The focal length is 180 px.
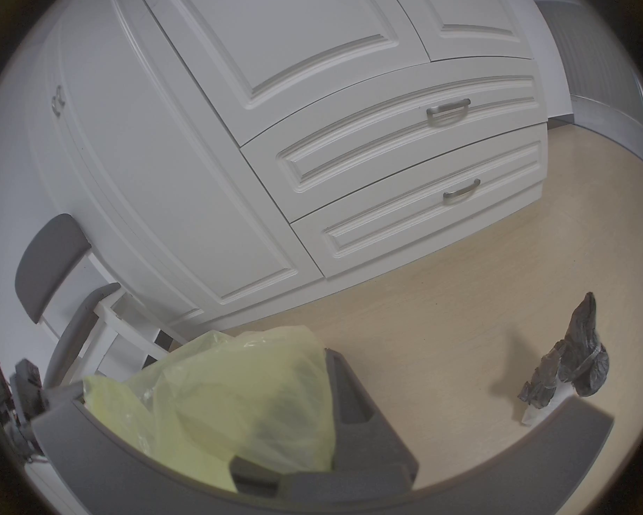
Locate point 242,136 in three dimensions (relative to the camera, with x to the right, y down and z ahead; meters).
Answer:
(-0.142, -0.218, 0.274)

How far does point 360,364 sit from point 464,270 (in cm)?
33.7

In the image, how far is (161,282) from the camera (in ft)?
1.538

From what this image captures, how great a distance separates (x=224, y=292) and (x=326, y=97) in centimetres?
55.2

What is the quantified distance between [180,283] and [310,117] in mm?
577

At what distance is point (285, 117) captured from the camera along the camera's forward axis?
0.859 feet

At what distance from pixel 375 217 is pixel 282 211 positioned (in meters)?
0.203

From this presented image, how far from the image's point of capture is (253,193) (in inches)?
13.45

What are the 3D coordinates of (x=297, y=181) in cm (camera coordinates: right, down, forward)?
(-4.5, -14.6, 33.2)

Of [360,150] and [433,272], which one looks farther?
[433,272]

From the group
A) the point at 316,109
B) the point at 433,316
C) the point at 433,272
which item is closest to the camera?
the point at 316,109

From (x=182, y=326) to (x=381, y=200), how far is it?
0.874m

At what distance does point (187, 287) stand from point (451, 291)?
0.741 meters

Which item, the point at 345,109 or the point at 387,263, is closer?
the point at 345,109

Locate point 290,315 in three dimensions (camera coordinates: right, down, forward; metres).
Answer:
(-0.098, 0.185, 0.556)

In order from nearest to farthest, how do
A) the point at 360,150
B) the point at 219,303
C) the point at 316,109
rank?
the point at 316,109
the point at 360,150
the point at 219,303

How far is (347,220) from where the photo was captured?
39.0 centimetres

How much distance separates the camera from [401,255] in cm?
46.7

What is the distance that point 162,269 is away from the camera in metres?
0.439

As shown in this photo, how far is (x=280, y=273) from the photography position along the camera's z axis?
476 mm

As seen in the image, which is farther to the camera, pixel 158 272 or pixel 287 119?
pixel 158 272

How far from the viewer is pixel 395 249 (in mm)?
451

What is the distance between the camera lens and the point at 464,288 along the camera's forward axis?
0.351 metres
